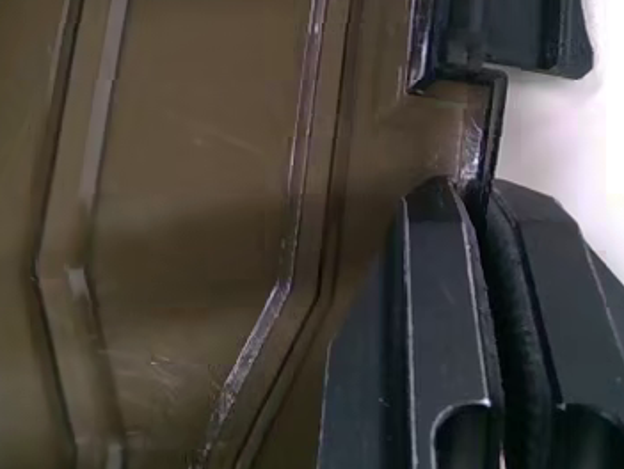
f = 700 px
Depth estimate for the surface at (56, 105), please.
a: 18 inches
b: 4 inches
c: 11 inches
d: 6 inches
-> b: 4 inches
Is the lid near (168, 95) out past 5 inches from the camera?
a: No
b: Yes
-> a: No
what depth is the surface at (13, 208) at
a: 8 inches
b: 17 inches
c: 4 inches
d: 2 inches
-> c: 4 inches
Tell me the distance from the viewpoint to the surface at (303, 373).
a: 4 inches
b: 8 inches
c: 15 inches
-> a: 4 inches
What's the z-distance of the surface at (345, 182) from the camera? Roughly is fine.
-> 4 inches.
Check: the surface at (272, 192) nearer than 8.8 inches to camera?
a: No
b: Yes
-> b: Yes
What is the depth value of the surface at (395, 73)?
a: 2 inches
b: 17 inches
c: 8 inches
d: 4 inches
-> d: 4 inches
